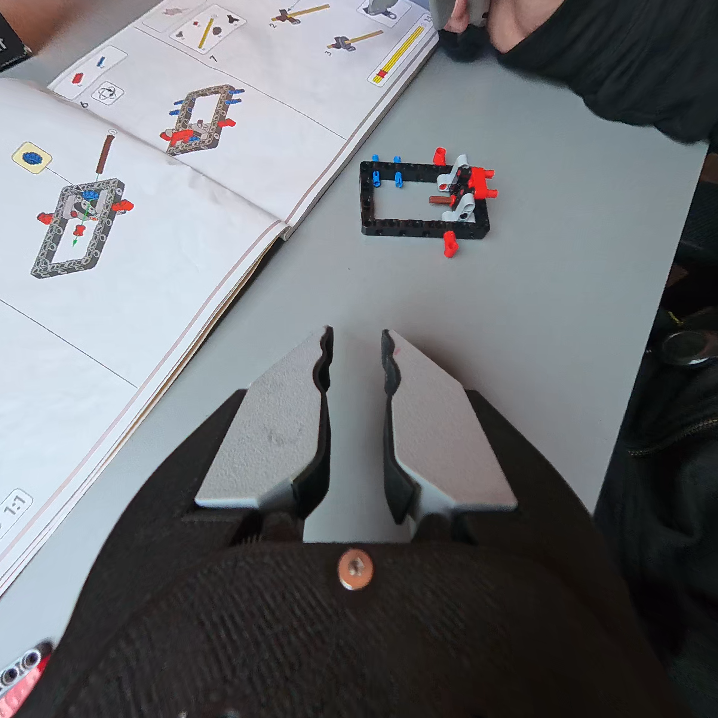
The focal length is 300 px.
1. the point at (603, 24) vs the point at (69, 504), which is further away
the point at (603, 24)
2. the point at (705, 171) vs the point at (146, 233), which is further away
the point at (705, 171)
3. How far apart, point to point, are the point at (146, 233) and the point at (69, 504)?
14.9 cm
